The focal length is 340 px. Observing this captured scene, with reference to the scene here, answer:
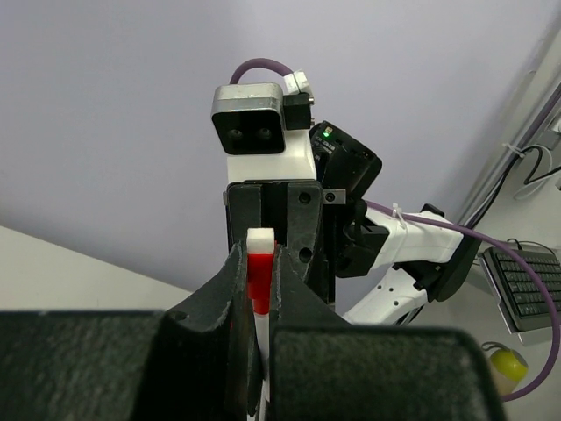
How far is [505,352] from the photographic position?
0.720 m

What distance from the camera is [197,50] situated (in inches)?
24.85

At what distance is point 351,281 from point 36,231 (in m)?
0.739

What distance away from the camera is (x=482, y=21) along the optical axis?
0.606 meters

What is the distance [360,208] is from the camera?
325mm

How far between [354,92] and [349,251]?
434 millimetres

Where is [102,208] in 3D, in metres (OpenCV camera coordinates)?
(-0.390, -0.010, 0.751)

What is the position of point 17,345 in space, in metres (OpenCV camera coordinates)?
(-0.025, 0.013, 0.033)

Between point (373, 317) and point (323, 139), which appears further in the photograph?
point (373, 317)

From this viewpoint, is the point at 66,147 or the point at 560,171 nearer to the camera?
the point at 560,171

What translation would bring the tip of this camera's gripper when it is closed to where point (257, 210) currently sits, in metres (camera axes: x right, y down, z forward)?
(-0.007, -0.019, 0.055)

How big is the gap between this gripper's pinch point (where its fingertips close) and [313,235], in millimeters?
53

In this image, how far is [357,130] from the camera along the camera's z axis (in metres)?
0.683

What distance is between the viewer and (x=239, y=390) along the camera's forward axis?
6.9cm

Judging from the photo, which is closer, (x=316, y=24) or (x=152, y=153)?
(x=316, y=24)

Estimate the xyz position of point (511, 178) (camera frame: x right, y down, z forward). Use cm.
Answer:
(47.4, -7.0, 69.3)

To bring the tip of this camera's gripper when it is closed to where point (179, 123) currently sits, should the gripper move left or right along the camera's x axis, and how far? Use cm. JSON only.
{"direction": "left", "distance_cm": 19.3}

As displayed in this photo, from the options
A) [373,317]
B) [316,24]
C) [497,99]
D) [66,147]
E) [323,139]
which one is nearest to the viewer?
[323,139]

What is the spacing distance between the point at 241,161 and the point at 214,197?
1.724ft

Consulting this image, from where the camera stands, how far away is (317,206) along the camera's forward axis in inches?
7.85

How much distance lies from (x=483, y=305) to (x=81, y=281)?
36.63 inches

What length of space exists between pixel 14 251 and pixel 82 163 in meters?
0.218

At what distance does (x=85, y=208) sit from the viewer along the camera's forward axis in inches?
29.60

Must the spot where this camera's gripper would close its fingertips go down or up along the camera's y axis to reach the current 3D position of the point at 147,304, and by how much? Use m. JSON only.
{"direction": "down", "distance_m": 0.169}

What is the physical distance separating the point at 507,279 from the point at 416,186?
0.242 metres

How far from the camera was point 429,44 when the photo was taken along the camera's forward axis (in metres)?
0.621

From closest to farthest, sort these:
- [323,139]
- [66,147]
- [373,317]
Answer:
[323,139] → [373,317] → [66,147]
